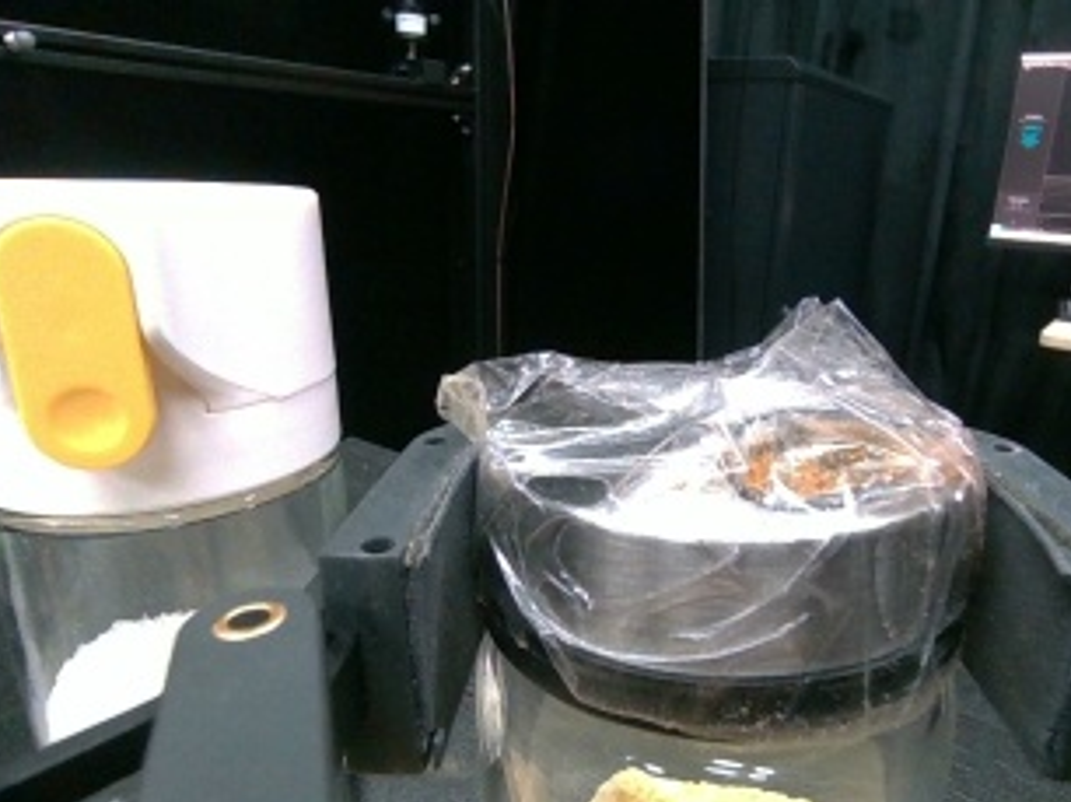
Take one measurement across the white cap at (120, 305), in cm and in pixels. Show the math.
Physical size ≈ 4.9 cm
Edges: (120, 183), (120, 513)
Size in pixels = 513 - 183 = 330 px
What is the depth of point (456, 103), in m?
1.276
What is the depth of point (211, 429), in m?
0.118
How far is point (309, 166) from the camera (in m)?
1.147
